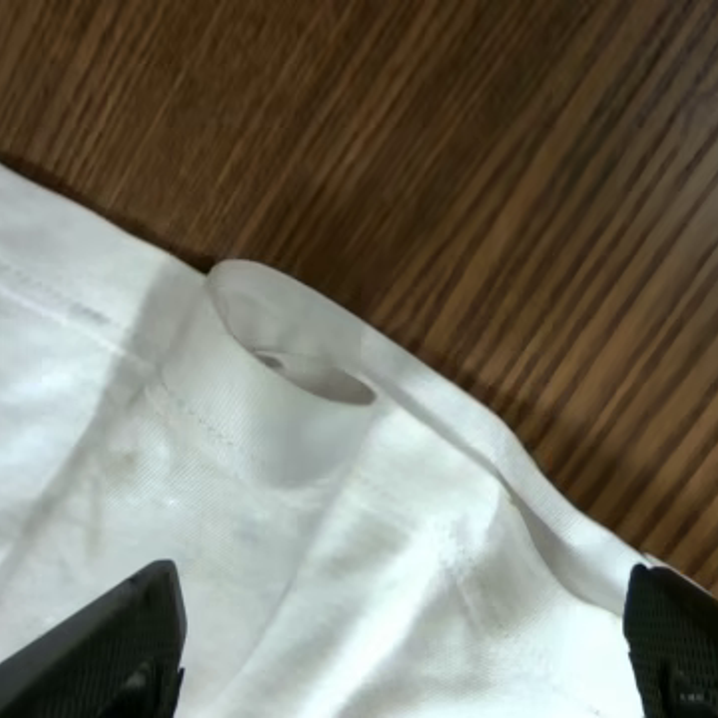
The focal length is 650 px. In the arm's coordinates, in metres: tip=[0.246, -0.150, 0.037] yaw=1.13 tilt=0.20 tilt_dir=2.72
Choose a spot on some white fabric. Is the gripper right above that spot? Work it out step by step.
White fabric: pixel (80, 411)
Spot straight below the gripper: (420, 464)
Offset right in the image: about -0.076 m
Offset up in the image: about 0.011 m
Image right, in the arm's axes = (cos(yaw), sin(yaw)) = (cos(1.13), sin(1.13)) = (0.427, 0.904)
Image up, in the arm's axes = (-sin(yaw), cos(yaw)) = (-0.904, 0.427)
Move = offset right * image right + offset up * image up = -0.076 * (0.427, 0.904) + 0.011 * (-0.904, 0.427) = (-0.042, -0.064) m
New position = tip + move = (0.246, -0.150) + (-0.042, -0.064) = (0.204, -0.214) m
Length of the move = sqrt((-0.042)^2 + (-0.064)^2) = 0.077 m
Lined up (within 0.02 m)? 0.077 >= 0.02, so no
